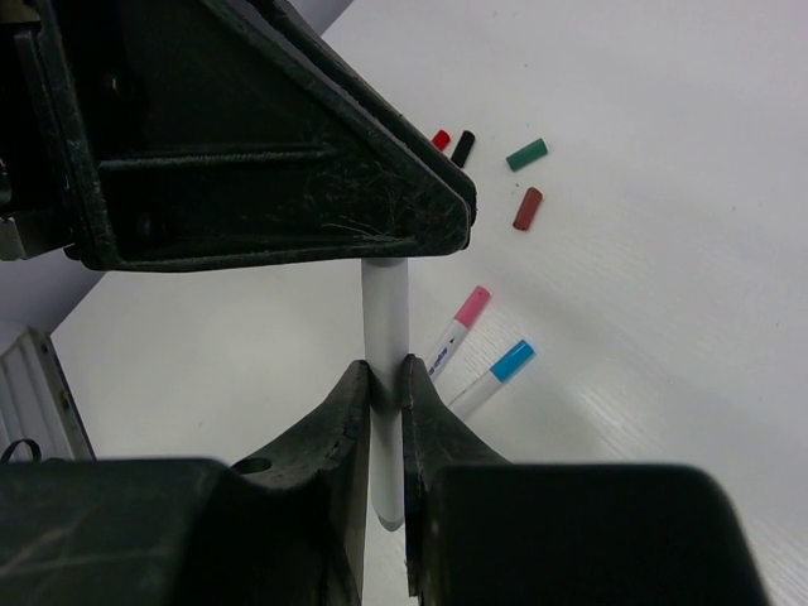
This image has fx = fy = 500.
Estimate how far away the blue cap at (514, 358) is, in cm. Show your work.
True size ≈ 3.0 cm
Edges: (495, 377), (530, 345)
Size in pixels = √((530 - 495)² + (377 - 345)²) = 47 px
Depth = focal length × true size / size in pixels = 500 × 3.0 / 47 = 31.9 cm
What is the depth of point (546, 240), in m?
0.353
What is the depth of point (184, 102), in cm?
10.4
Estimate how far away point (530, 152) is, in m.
0.376
